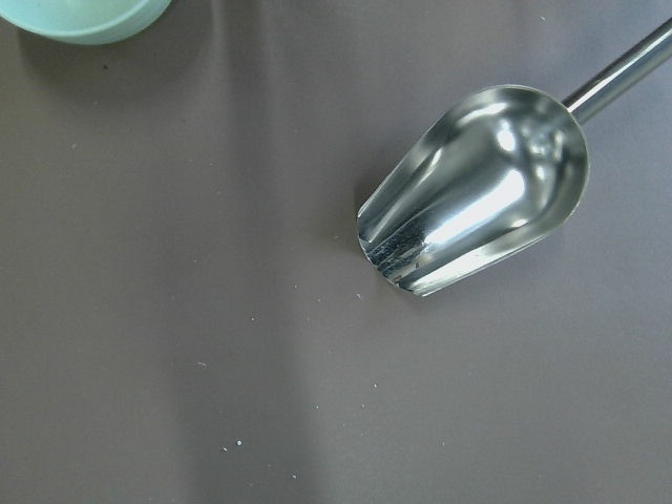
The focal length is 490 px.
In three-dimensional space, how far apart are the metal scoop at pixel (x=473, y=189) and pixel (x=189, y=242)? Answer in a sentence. The distance is about 8 inches.
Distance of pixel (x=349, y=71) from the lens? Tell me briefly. Maybe 13 inches.
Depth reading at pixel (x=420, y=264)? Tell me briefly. Looks like 12 inches.
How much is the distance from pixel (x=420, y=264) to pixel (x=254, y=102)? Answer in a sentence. I get 6 inches.
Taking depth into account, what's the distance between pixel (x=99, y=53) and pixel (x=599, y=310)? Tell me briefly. Around 15 inches.
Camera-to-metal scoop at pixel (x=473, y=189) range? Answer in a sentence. I'd say 12 inches.
